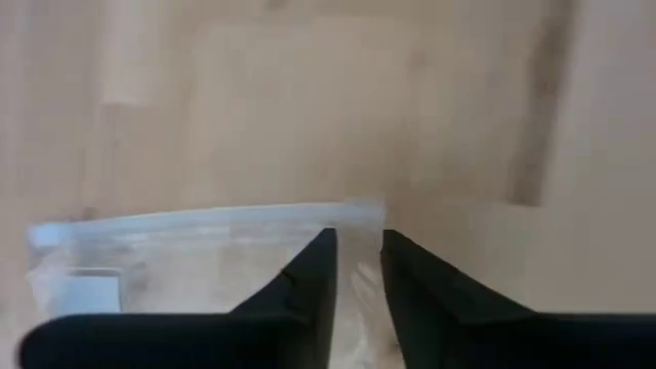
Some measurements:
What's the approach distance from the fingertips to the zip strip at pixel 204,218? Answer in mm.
21 millimetres
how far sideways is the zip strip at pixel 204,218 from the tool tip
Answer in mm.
left 59 millimetres
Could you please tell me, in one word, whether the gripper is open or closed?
Open
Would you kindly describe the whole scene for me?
The view looks down on a light wooden surface made of pieces in different shades, and the picture is rather blurry. A clear plastic bag with a pale strip along its top edge lies at the lower left, with a small whitish patch near its left side. Two black gripper fingers reach in from the bottom of the picture.
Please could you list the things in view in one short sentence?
I can see a clear plastic bag, a light wooden surface and two black gripper fingers.
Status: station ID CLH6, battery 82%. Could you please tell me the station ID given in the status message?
The station ID is CLH6.
